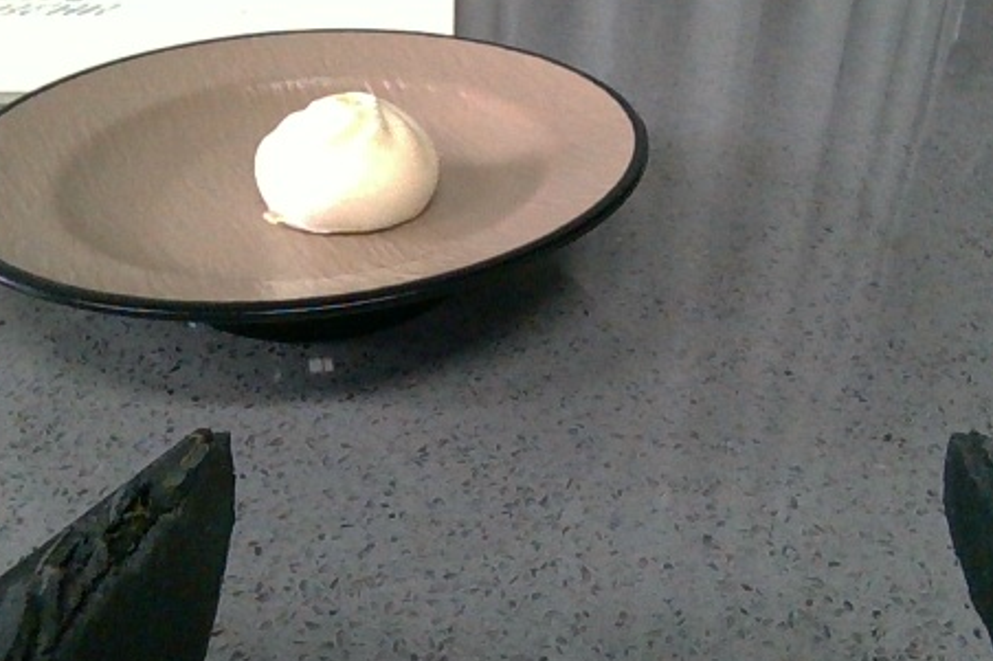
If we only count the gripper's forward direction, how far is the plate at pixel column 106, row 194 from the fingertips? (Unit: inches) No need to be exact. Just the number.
7
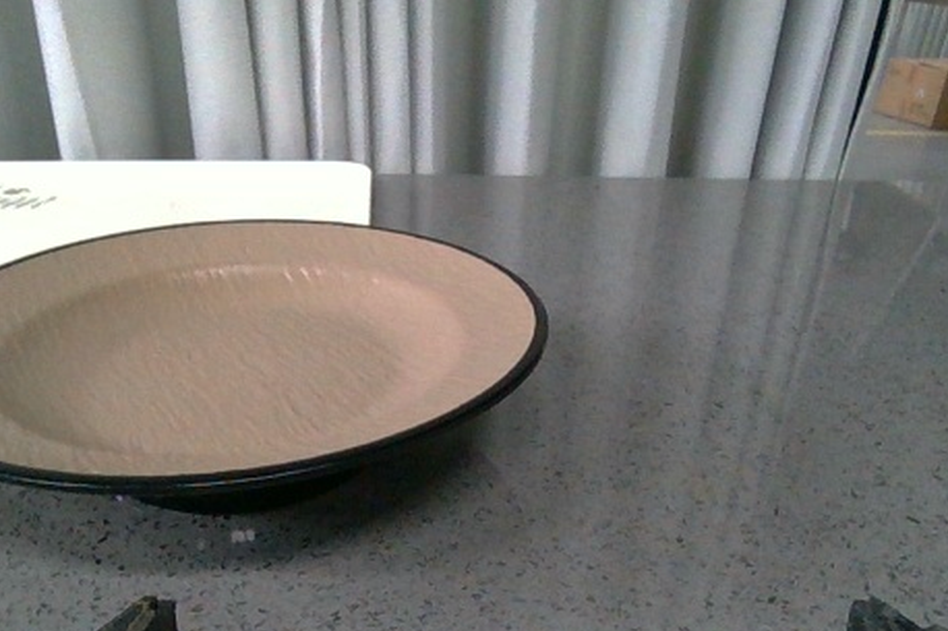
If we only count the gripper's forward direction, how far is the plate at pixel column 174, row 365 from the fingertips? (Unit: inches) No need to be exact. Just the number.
8
